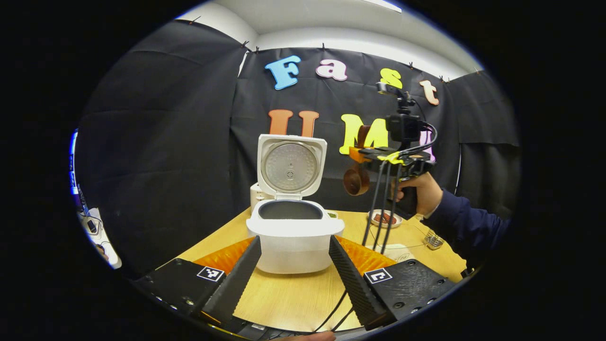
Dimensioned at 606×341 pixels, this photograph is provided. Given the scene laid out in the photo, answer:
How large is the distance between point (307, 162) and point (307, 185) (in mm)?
93

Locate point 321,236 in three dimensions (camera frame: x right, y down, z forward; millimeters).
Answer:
(38, 141, 271)

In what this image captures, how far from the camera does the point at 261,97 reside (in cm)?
88.4

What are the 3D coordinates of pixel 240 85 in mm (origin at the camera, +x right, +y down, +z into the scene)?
(-454, -721, 862)

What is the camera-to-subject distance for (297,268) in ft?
0.945

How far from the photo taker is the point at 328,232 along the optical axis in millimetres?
275

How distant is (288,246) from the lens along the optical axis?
0.865ft

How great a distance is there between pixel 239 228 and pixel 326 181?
1.934ft

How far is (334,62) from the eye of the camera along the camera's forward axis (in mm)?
822

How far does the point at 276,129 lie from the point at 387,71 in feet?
3.355

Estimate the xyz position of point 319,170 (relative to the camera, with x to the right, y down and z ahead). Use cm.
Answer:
(5.9, -0.7, 50.9)

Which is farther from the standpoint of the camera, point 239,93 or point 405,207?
point 239,93

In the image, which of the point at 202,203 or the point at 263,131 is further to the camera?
the point at 263,131

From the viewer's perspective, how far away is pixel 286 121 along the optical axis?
2.941 feet

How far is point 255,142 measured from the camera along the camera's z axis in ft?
2.926

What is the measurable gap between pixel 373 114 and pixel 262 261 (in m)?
1.051

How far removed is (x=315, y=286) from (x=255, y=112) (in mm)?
1031

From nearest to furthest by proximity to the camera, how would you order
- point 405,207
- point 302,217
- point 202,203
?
point 405,207 < point 302,217 < point 202,203

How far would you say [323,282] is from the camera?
0.901ft

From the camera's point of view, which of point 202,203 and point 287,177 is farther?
point 202,203

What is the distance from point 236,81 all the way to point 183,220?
1069 mm

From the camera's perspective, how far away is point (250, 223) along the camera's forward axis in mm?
273

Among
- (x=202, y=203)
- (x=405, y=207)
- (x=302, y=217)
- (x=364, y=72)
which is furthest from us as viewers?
(x=364, y=72)
